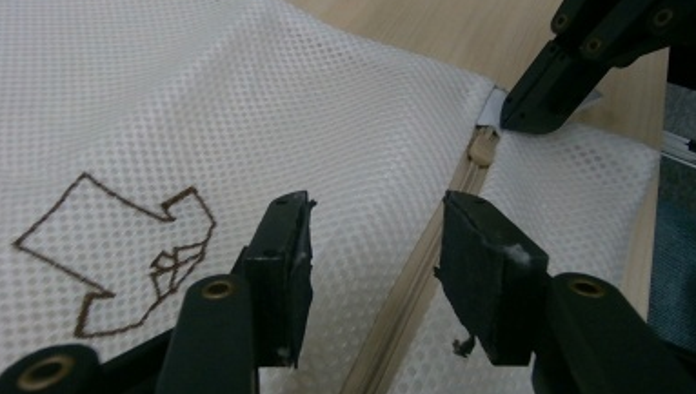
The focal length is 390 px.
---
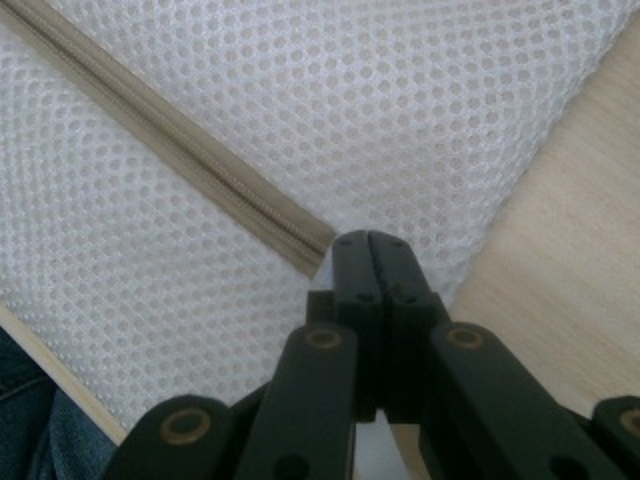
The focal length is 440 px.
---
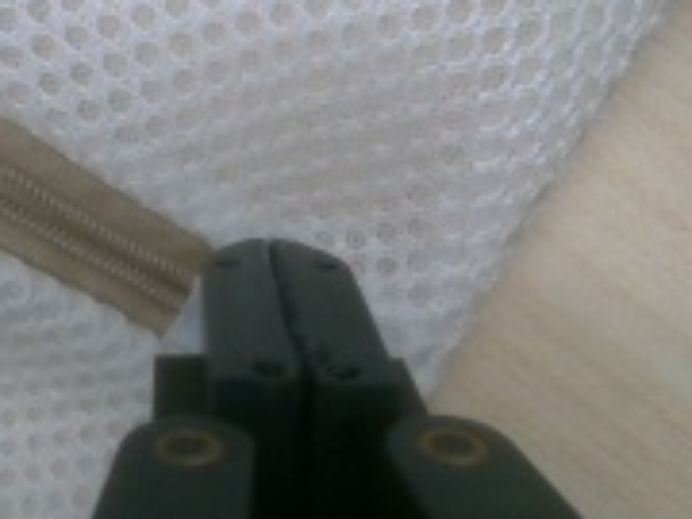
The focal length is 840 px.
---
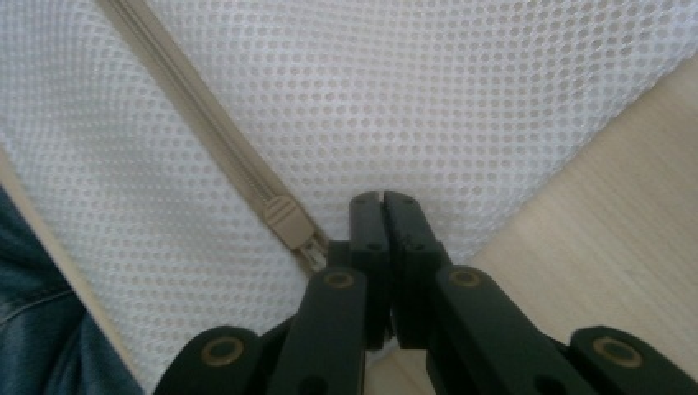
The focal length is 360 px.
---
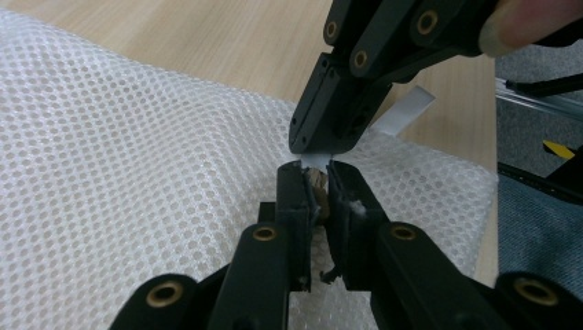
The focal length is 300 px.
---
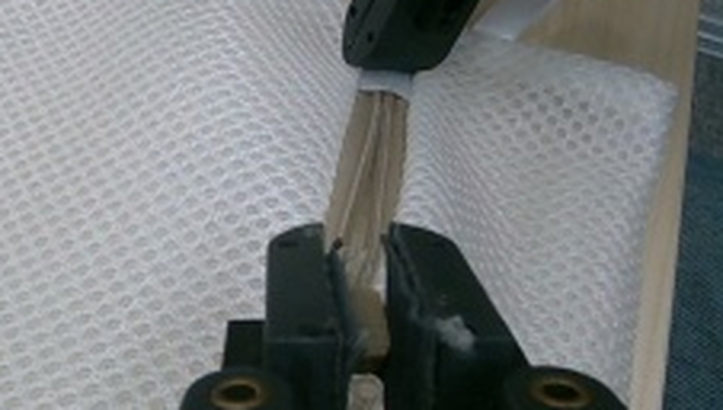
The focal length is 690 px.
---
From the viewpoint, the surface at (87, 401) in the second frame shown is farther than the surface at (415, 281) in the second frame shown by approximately 1.7 inches.
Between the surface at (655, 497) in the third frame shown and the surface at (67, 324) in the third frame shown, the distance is 3.1 inches.
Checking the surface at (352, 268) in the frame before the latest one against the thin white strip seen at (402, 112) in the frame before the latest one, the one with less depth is the surface at (352, 268) in the frame before the latest one.
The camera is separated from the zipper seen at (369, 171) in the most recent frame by 6.5 inches.
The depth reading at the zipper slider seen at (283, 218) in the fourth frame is 4.1 inches.
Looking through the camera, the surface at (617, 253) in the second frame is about 4.0 inches away.
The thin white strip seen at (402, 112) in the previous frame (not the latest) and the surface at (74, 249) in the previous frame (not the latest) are 5.2 inches apart.
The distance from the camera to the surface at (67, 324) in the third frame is 4.2 inches.
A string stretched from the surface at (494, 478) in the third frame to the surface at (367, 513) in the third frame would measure 0.5 inches.
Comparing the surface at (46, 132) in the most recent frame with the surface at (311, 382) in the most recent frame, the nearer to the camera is the surface at (311, 382) in the most recent frame.
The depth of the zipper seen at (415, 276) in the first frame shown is 5.7 inches.
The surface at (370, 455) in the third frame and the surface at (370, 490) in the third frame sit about 0.1 inches from each other.
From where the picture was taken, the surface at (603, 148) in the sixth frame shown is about 6.6 inches away.
